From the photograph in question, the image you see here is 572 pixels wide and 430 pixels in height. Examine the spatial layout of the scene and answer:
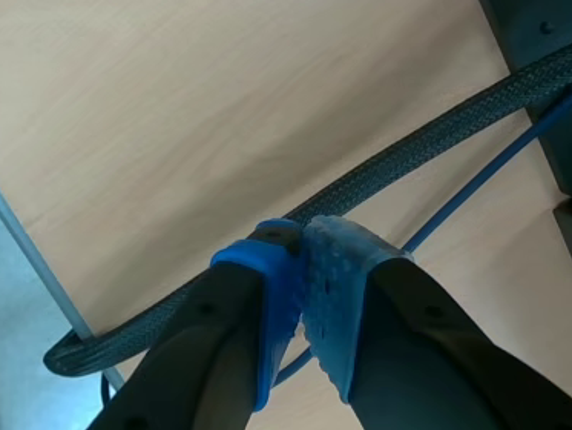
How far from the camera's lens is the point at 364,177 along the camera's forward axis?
0.260 m

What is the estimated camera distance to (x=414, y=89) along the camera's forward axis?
28.5 cm

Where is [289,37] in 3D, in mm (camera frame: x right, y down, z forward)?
(1, -80, 274)

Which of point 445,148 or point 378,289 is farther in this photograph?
point 445,148

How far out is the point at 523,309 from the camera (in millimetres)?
318

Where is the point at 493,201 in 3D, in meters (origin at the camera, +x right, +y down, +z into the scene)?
(0.102, -0.006, 0.304)

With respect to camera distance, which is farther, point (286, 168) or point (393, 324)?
point (286, 168)

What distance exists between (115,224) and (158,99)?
6.3 centimetres

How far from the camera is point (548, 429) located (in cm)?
6.9

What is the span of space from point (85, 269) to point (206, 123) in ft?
0.300

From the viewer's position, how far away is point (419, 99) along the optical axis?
0.941 ft

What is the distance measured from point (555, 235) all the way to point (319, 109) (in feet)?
0.451

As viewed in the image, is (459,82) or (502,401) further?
(459,82)

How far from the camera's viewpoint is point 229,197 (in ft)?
0.938

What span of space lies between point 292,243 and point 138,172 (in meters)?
0.176

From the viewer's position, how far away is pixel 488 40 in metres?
0.285

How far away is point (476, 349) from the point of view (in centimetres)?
8.2
